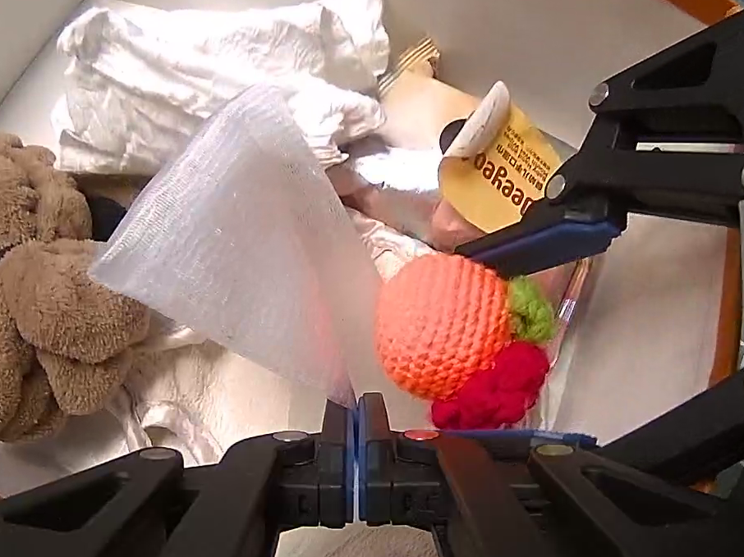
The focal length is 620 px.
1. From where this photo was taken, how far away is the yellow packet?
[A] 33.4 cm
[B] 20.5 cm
B
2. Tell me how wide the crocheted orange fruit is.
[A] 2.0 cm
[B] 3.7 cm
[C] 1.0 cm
B
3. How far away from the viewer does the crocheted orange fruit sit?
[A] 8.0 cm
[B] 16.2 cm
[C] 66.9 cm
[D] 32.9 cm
B
